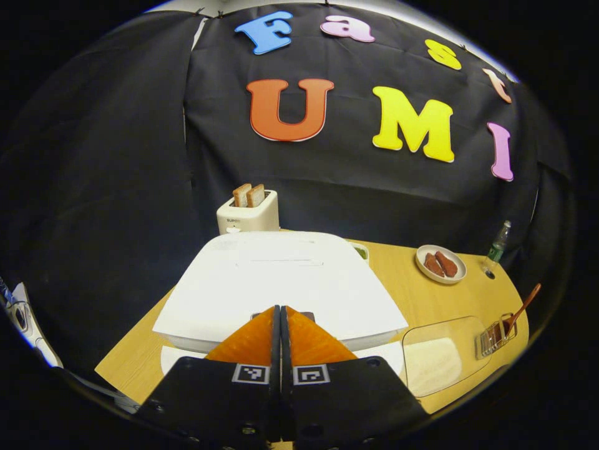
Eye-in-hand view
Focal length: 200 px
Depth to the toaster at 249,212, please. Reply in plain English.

Seen from the camera, the toaster at 249,212 lies at a depth of 0.459 m.

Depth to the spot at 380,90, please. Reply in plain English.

Seen from the camera, the spot at 380,90 lies at a depth of 0.506 m.

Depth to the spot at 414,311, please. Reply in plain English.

Seen from the camera, the spot at 414,311 lies at a depth of 0.353 m.

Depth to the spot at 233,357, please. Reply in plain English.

Seen from the camera, the spot at 233,357 lies at a depth of 0.075 m.

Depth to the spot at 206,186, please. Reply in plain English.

Seen from the camera, the spot at 206,186 lies at a depth of 0.733 m.

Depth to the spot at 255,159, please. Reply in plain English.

Seen from the camera, the spot at 255,159 lies at a depth of 0.662 m.

